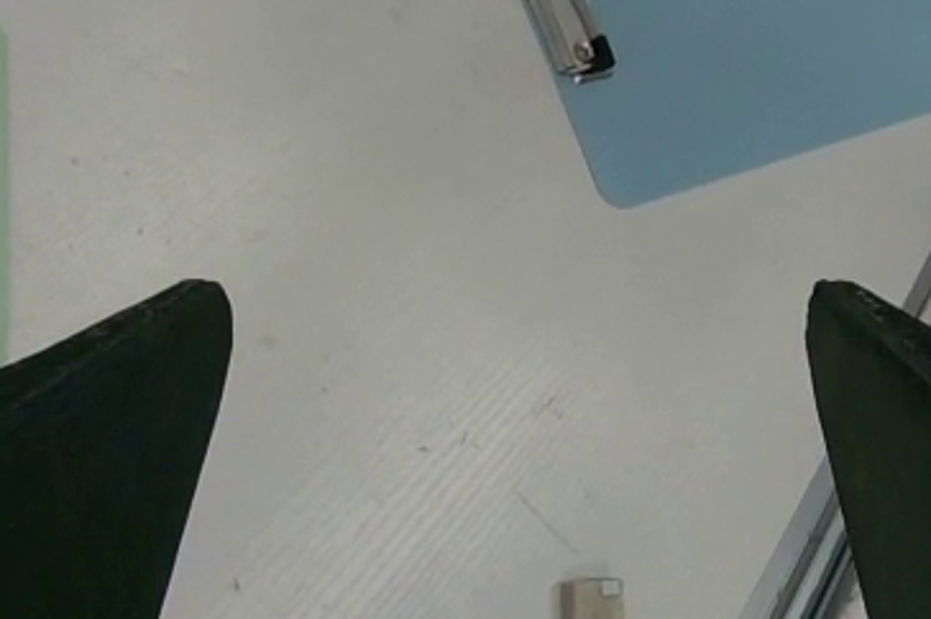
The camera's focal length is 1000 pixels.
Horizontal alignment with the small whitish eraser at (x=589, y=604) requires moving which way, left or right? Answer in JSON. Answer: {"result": "right"}
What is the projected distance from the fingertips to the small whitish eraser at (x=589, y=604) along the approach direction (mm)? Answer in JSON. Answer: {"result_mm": 29}
